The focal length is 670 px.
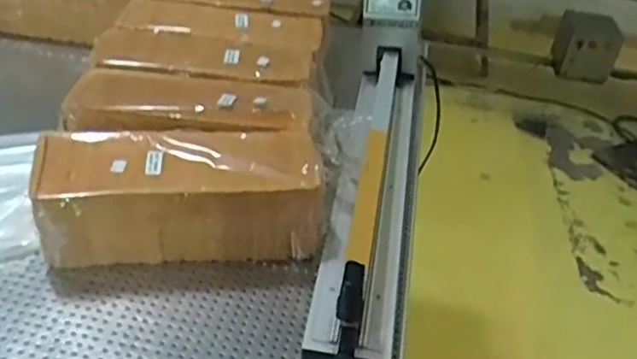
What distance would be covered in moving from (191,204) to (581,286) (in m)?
1.53

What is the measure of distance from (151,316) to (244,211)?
6.56 inches

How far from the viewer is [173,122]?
90.9 centimetres

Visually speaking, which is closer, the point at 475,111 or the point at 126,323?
the point at 126,323

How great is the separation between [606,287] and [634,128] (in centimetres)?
82.1

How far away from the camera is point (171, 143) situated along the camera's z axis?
2.827 feet

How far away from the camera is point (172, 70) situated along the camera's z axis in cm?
101.0

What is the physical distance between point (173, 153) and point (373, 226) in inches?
10.82

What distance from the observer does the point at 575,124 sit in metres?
2.49

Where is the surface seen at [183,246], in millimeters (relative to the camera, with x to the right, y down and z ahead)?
(-172, 85, 853)

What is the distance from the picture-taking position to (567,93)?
2533 mm

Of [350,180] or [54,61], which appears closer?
[350,180]

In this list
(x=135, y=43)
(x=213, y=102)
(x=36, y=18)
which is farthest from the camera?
(x=36, y=18)

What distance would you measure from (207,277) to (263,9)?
588 mm

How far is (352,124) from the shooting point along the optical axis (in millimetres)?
1009

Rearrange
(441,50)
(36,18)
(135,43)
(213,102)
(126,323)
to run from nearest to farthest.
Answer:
(126,323) < (213,102) < (135,43) < (36,18) < (441,50)

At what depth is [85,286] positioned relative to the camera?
82.5cm

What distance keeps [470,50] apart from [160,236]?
6.842 feet

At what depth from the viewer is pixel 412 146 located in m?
1.05

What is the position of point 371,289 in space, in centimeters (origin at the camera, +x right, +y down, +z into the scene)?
(6.4, 13.1, 80.4)

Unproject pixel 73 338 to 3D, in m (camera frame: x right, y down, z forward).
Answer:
(-0.278, 0.181, 0.765)

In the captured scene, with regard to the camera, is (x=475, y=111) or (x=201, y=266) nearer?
(x=201, y=266)

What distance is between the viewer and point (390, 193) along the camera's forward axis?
0.96 metres
